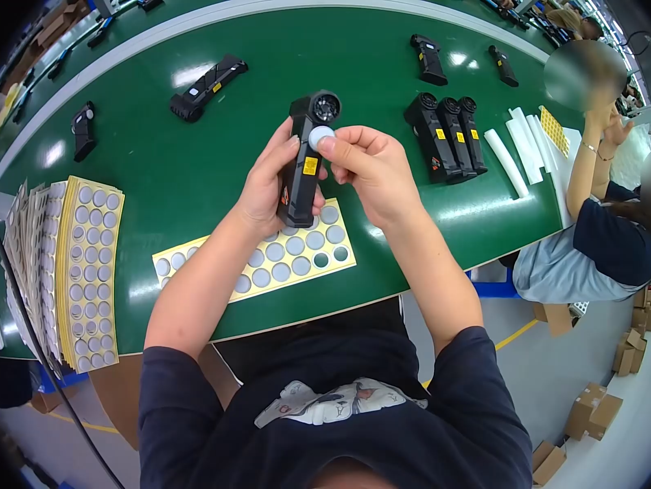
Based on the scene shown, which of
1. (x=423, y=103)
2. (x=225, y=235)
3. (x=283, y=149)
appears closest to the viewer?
(x=283, y=149)

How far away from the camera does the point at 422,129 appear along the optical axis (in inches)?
14.70

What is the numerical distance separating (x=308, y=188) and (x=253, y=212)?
7.0cm

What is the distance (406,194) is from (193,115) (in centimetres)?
38.3

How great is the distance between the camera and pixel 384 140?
9.94 inches

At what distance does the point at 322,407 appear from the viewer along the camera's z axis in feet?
0.84

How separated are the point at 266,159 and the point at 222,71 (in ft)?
0.92

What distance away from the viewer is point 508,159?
0.41 metres

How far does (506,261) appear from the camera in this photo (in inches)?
35.46

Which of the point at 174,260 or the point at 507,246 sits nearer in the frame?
the point at 174,260

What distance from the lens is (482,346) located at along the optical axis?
0.871 ft

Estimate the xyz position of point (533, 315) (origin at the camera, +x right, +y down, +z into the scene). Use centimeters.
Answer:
(140.7, 46.9, 120.7)

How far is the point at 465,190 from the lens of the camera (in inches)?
16.35

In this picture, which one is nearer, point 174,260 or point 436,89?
point 174,260

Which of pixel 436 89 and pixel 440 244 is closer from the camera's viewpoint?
pixel 440 244

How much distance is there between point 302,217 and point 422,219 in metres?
0.13

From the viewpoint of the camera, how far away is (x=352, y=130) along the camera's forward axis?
255 millimetres

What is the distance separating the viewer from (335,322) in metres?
0.53

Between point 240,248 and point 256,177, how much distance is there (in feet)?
0.31

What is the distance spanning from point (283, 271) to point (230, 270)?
8.4 centimetres

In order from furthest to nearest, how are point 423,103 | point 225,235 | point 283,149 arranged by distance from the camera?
point 423,103
point 225,235
point 283,149

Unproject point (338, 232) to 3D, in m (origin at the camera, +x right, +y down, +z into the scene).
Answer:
(0.020, -0.018, 0.378)

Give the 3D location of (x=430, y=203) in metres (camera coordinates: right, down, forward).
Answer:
(0.184, -0.074, 0.410)
